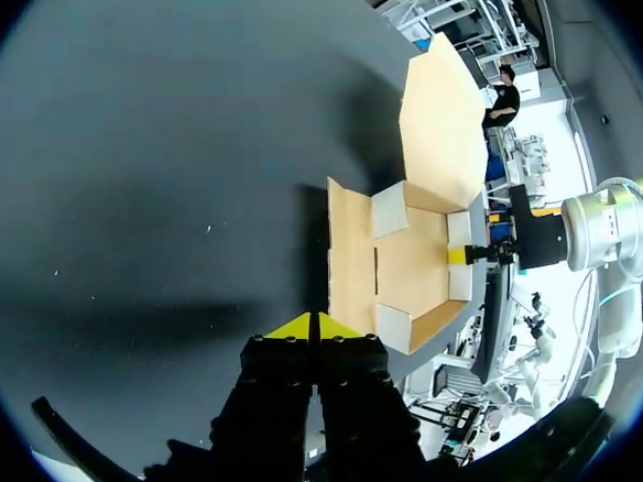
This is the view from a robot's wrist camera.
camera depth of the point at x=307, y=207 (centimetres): 17
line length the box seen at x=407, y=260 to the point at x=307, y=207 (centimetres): 14
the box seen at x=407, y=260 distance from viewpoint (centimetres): 25
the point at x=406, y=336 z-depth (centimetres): 17
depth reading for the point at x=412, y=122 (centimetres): 16
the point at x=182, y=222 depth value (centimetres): 11
